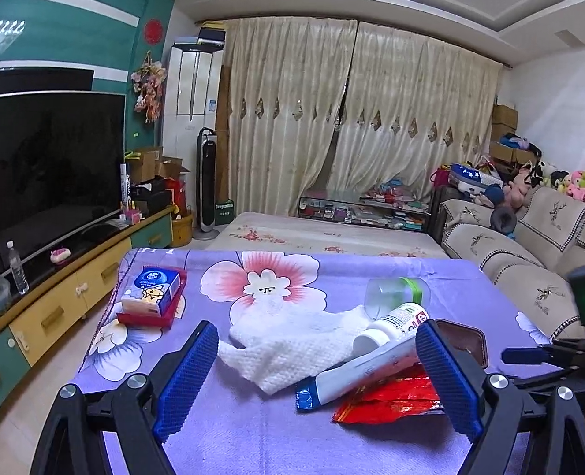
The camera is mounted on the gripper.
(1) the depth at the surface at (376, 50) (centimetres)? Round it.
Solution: 220 centimetres
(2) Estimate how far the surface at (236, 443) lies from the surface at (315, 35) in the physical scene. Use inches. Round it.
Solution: 120 inches
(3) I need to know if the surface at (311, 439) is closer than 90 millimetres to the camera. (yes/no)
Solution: No
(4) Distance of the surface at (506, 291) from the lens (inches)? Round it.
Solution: 42 inches
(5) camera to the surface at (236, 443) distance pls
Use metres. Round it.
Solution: 0.15 metres
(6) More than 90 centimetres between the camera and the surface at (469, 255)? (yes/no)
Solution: Yes
